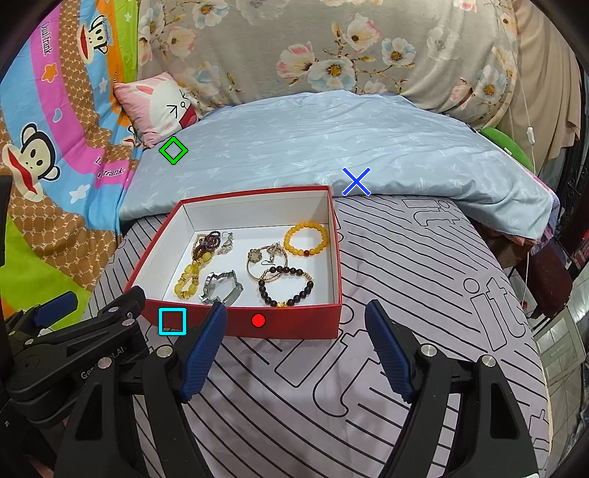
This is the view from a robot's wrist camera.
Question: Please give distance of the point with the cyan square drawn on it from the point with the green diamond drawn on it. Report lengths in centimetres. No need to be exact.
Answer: 60 cm.

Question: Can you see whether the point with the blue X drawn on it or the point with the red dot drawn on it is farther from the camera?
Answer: The point with the blue X drawn on it.

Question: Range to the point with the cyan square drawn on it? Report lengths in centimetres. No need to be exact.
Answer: 21 cm.

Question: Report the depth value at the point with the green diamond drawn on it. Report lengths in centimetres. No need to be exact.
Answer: 60 cm.

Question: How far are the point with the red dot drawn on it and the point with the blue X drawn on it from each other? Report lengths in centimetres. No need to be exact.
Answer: 28 cm.

